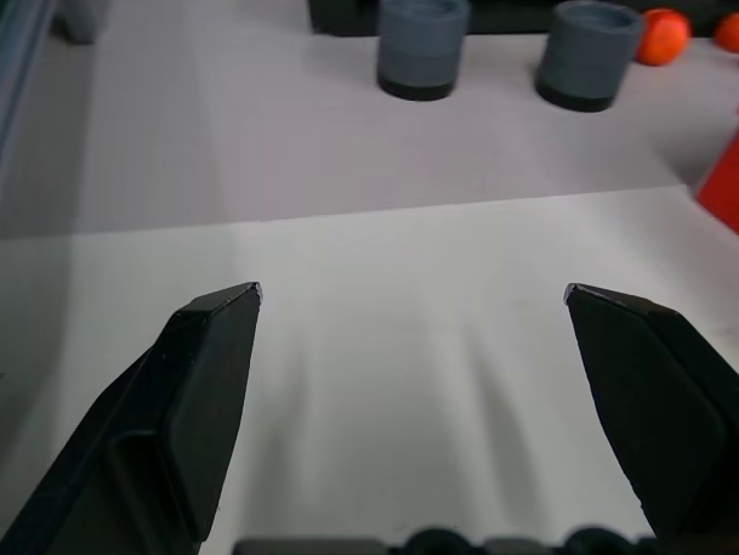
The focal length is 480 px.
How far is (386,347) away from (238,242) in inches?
3.66

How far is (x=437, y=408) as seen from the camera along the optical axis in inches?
6.94

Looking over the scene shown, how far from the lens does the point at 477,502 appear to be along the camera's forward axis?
0.507ft

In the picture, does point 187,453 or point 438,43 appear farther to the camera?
point 438,43

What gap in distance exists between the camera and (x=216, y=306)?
82 mm

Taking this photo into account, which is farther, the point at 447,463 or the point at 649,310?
the point at 447,463

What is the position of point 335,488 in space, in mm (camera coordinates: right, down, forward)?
(-11, 70, 157)

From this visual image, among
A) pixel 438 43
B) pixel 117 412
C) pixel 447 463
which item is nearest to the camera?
pixel 117 412

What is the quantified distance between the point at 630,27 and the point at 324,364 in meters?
0.31

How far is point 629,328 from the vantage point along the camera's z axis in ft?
0.27

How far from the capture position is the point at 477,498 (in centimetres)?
15.5

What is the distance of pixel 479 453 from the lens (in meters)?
0.17

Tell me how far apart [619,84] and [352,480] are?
0.33 metres

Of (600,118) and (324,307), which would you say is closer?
(324,307)

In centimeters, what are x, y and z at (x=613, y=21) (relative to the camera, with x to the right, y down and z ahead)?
(17.2, -18.1, 33.0)

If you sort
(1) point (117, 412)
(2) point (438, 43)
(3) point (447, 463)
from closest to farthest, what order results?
1. (1) point (117, 412)
2. (3) point (447, 463)
3. (2) point (438, 43)

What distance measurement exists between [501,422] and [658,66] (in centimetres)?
38.8

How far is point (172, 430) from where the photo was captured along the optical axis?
61mm

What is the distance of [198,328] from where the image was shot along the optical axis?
0.07 metres

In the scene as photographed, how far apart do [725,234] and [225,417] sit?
27.7cm

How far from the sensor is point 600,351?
0.299ft

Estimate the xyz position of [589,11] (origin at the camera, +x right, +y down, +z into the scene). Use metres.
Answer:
(0.157, -0.190, 0.335)

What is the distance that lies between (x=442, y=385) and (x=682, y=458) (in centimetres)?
11.7
